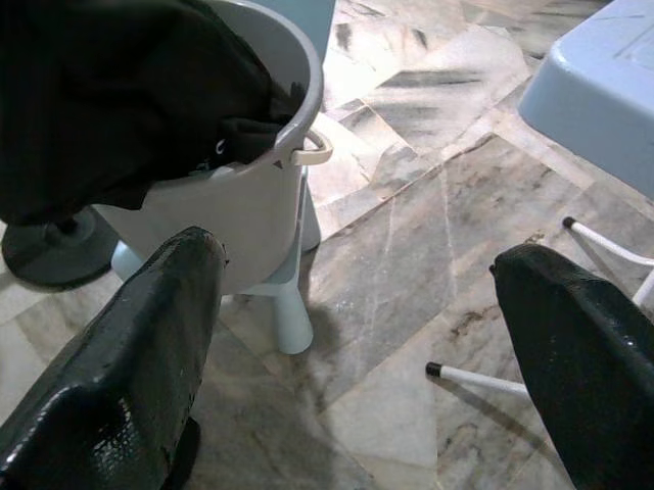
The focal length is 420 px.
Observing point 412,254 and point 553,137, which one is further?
point 412,254

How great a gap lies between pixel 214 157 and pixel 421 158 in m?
0.874

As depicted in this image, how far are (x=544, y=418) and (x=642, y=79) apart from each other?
231 millimetres

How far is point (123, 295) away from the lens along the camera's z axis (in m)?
0.068

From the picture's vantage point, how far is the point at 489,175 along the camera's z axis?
3.734ft

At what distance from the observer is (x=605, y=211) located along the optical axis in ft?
3.548

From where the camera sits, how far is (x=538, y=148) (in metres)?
1.194

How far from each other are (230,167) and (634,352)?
0.351m

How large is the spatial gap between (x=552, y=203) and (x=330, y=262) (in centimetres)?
62.0

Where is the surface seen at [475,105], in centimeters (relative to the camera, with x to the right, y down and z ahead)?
(46.4, -43.2, 128.1)

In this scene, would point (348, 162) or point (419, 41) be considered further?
point (419, 41)

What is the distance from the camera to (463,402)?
0.832 metres

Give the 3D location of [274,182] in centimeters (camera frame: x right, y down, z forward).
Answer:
(-5.7, -6.6, 44.2)

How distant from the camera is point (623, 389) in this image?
0.061 meters

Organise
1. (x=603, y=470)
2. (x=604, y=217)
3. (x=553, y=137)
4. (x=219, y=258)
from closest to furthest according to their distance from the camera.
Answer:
(x=603, y=470)
(x=219, y=258)
(x=553, y=137)
(x=604, y=217)

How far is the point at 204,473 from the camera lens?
760 mm

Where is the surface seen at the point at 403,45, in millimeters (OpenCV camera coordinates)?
(265, -692, 1429)

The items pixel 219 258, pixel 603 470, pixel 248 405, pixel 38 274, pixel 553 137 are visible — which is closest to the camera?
pixel 603 470

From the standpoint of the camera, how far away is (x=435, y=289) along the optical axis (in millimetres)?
956

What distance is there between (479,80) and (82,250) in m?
1.265

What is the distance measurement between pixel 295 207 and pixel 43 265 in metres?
0.697

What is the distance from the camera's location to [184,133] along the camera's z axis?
350 millimetres
